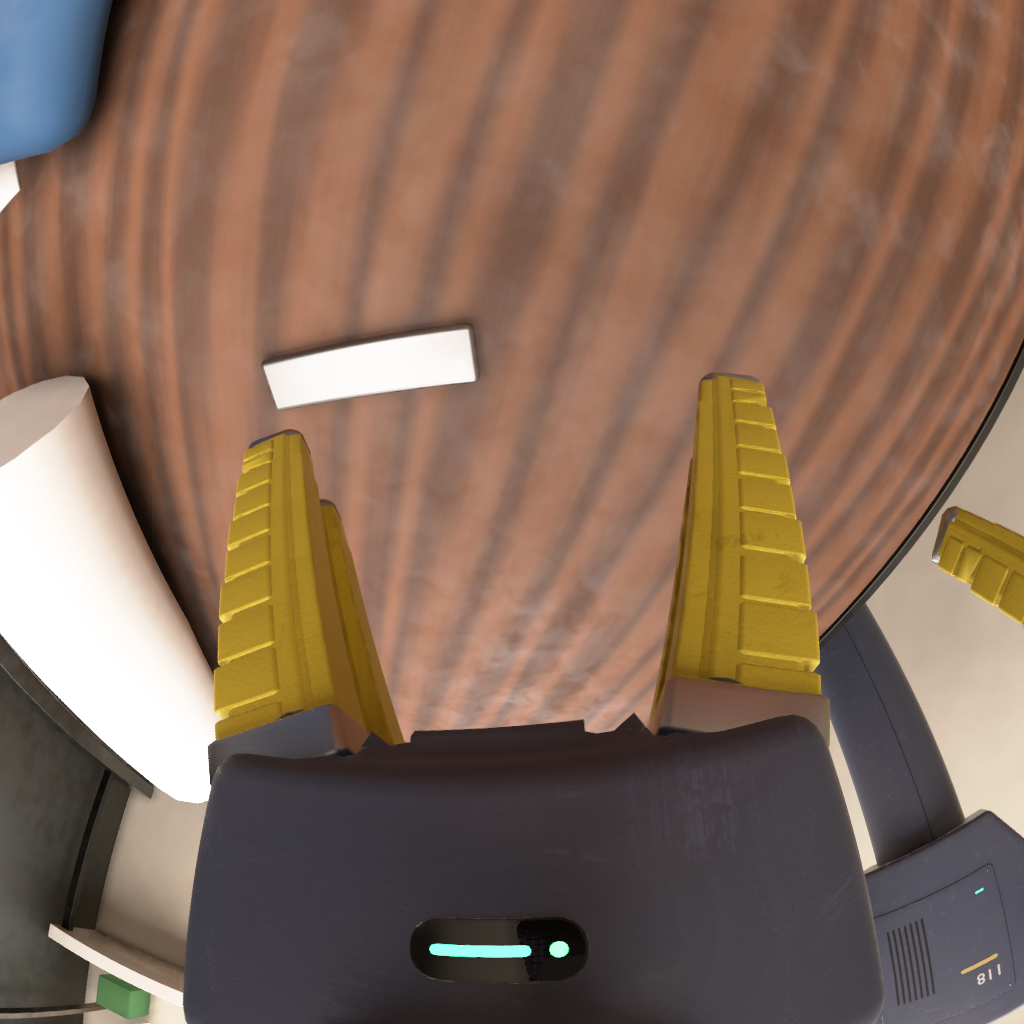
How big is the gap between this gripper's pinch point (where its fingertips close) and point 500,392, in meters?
0.123

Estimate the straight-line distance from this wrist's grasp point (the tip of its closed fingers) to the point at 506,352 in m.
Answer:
0.119

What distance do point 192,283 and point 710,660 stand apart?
0.305 metres

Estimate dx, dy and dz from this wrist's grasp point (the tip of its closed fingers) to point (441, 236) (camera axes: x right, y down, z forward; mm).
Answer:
(-33, -120, 56)

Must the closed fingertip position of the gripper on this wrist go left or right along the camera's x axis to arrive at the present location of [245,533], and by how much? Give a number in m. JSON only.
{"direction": "left", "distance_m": 0.060}

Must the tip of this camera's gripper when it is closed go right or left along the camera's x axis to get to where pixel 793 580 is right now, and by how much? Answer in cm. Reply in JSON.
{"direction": "right", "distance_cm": 5.0}

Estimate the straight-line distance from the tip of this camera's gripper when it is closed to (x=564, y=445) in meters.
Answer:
0.142

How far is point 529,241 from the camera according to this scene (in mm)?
204

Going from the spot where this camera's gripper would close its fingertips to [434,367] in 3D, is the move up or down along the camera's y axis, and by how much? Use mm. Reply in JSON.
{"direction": "up", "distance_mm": 59}

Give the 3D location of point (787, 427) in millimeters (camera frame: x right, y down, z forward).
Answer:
(187, -57, 270)

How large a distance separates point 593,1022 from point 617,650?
41.7 centimetres

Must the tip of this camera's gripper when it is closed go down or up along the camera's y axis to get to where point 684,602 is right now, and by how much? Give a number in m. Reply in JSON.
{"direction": "down", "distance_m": 0.034}

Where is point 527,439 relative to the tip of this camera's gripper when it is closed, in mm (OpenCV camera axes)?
(12, -25, 133)

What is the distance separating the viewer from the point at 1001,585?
0.235 feet

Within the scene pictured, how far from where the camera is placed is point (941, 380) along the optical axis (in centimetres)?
23.5

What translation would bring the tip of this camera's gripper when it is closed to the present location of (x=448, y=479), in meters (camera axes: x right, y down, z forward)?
(-0.039, -0.002, 0.151)

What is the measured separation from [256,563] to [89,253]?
0.985 ft

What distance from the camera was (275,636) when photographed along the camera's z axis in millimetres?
73

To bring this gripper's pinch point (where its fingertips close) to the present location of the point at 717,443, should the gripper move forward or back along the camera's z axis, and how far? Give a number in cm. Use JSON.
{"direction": "back", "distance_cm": 4.6}

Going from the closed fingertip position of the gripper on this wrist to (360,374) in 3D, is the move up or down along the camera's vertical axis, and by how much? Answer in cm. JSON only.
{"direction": "up", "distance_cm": 5.8}
